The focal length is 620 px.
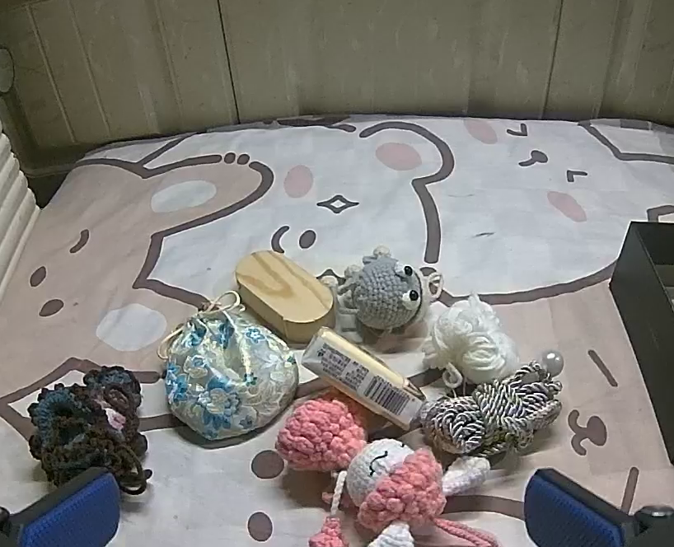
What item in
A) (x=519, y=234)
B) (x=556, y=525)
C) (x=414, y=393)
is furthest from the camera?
(x=519, y=234)

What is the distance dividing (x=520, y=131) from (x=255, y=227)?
0.280 metres

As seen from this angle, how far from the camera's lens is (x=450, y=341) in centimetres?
35.7

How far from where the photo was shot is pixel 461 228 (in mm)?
489

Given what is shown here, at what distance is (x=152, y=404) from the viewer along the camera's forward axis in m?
0.389

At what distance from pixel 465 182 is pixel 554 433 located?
9.64 inches

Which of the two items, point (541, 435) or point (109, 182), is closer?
point (541, 435)

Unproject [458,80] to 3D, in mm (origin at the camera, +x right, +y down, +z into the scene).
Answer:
(120, -192, 586)

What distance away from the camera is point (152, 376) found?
0.406m

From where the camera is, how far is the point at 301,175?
542 millimetres

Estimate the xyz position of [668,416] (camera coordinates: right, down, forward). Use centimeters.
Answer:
(21.2, 8.8, 34.8)

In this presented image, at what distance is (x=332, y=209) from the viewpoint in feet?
1.673

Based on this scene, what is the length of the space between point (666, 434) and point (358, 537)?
0.207 metres

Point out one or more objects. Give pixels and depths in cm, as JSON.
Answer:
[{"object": "cartoon-print mat", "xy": [489, 192], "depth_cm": 51.9}]

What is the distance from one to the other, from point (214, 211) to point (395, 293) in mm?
209

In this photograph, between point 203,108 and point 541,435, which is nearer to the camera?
point 541,435

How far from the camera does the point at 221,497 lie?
13.53 inches

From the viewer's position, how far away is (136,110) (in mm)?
582
